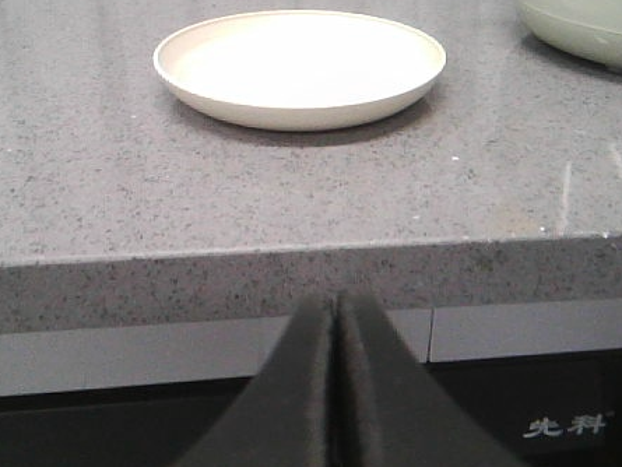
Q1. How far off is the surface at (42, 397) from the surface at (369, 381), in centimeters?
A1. 31.3 cm.

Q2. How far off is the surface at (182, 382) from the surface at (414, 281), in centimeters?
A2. 13.0 cm.

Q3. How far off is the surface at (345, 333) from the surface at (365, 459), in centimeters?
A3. 2.8 cm.

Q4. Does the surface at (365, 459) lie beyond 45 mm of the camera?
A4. Yes.

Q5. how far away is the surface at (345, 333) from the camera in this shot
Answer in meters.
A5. 0.103 m.

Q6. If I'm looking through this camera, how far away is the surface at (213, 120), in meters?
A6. 0.430 m.

